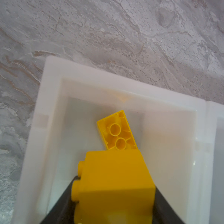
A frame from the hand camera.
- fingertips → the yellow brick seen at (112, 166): 1.0 in
